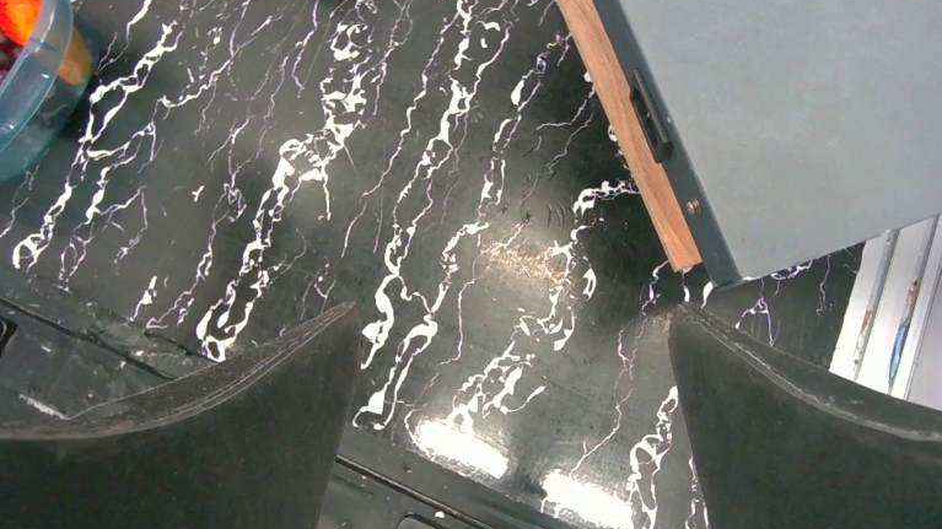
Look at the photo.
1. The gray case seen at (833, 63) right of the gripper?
Yes.
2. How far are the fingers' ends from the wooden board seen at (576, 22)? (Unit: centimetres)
Roughly 43.7 cm.
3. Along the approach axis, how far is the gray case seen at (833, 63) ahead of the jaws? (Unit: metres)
Roughly 0.076 m.
